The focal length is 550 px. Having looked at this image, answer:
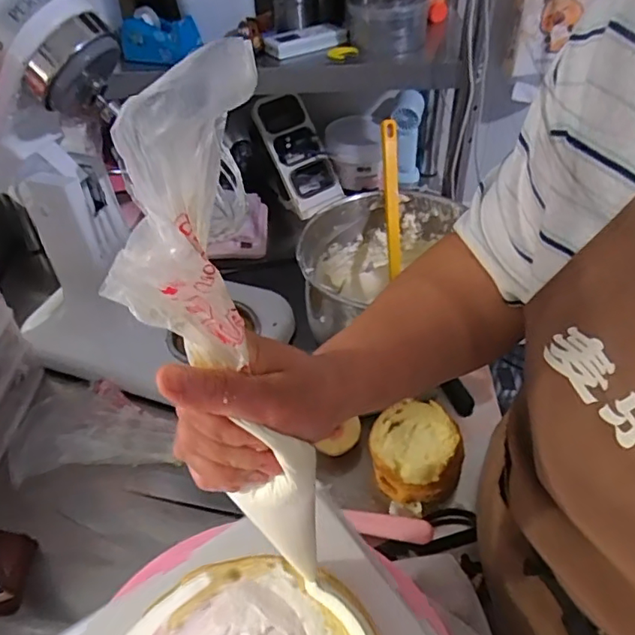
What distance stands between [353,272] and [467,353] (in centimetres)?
38.0

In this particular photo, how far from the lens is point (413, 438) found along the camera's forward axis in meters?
0.606

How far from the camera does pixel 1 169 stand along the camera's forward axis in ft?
2.084

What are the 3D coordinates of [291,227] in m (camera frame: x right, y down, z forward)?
(-0.050, -0.174, 1.059)

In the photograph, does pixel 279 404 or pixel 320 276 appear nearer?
pixel 279 404

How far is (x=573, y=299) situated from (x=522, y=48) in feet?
2.578

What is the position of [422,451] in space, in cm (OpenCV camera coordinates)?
(11.3, 14.5, 59.3)

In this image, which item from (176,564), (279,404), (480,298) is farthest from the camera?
(176,564)

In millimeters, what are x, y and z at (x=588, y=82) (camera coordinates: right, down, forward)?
(132, -115, 267)

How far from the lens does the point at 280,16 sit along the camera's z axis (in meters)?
0.790

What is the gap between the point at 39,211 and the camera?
0.668 m

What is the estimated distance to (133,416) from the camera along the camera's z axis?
691 millimetres

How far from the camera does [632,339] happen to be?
261mm

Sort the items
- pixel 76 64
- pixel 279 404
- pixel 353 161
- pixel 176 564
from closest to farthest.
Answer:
pixel 279 404 → pixel 176 564 → pixel 76 64 → pixel 353 161

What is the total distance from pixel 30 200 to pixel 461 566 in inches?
25.44

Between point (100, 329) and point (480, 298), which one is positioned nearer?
point (480, 298)

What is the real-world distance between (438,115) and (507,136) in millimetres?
147

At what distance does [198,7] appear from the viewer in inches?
29.74

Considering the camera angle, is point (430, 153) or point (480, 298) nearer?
point (480, 298)

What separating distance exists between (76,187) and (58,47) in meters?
0.158

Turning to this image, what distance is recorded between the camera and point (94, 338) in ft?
2.395

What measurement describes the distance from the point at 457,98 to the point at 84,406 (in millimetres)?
661

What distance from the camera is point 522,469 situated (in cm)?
39.1
